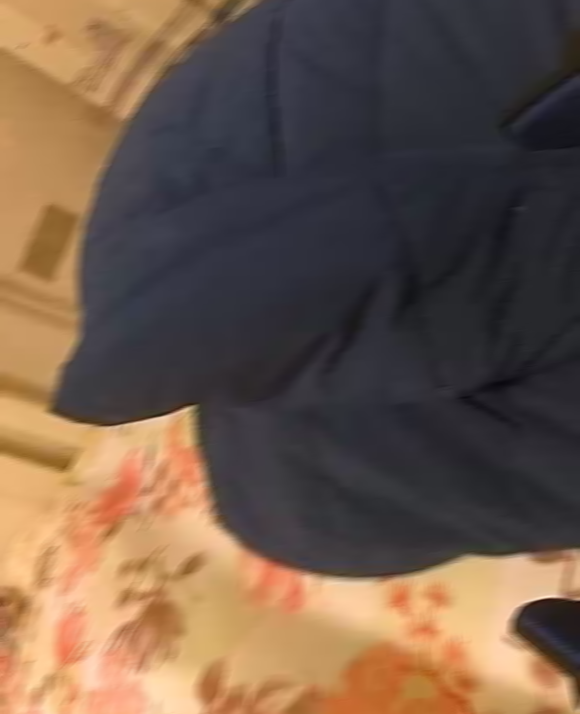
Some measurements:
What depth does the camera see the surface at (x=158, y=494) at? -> 37.8 cm.
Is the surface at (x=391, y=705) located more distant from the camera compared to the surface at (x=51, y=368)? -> No.
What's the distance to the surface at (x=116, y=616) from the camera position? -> 30.0 cm.
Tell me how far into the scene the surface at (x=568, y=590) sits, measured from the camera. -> 14.1 cm.
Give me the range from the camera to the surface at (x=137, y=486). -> 41.1 cm.
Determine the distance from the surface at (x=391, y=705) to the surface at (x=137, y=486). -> 29.4 cm.
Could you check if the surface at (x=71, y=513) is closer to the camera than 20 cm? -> No.
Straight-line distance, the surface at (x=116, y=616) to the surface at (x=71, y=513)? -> 17.3 cm.
